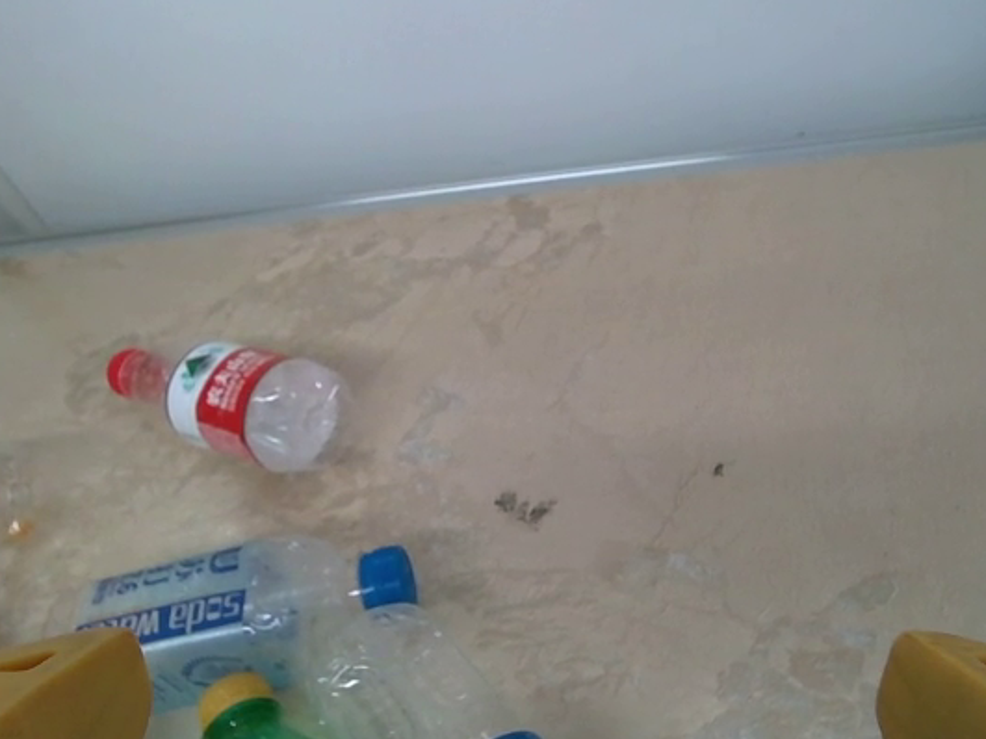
Sweeping your eyes across from the right edge, would the yellow cap near x=240, y=687 be seen before or after the midpoint?
a. after
b. before
-> a.
Holding the yellow cap near x=240, y=687 still, which way must the gripper be shifted, right or left as the camera sees it, to end up at the yellow cap near x=240, y=687?
a. right
b. left
-> b.
